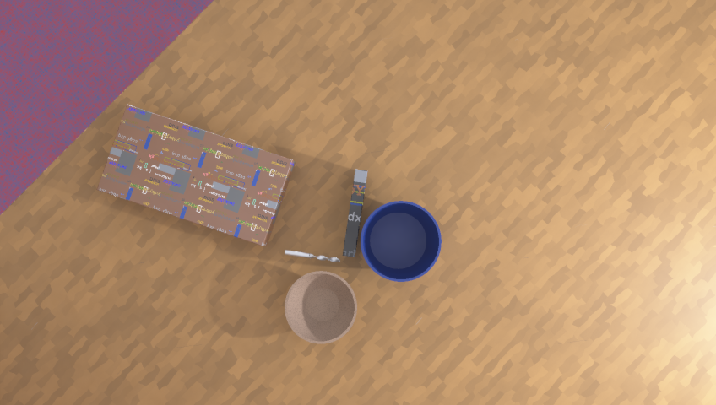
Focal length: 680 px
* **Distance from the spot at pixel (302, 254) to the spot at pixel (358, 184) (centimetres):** 11.2
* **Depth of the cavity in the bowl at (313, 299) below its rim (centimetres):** 3.0
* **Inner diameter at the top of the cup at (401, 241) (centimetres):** 8.4
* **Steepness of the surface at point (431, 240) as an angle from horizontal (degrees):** 79
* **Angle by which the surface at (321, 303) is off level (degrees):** 0
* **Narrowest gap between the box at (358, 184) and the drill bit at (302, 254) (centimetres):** 0.7
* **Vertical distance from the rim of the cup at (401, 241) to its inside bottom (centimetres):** 6.4
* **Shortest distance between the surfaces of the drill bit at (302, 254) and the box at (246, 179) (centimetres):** 2.3
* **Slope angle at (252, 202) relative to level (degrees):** 0
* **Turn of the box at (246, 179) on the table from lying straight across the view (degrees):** 19
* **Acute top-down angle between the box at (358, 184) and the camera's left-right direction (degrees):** 82
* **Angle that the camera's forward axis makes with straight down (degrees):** 3
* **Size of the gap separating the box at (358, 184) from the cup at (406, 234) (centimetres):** 0.5
